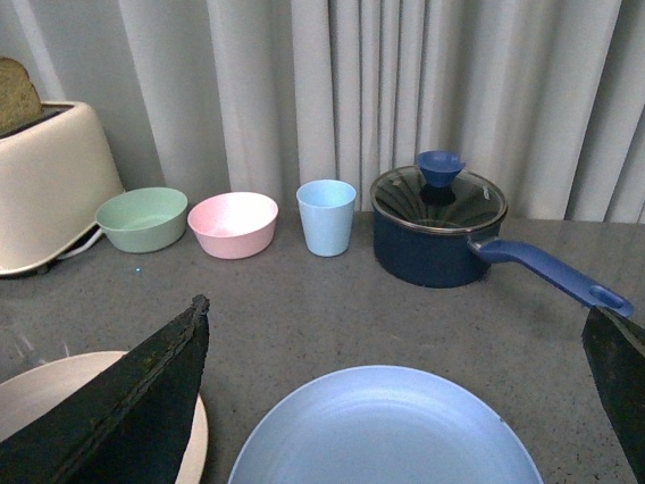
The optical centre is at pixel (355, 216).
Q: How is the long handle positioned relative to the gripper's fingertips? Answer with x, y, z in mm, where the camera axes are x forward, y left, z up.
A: (366, -134, -13)
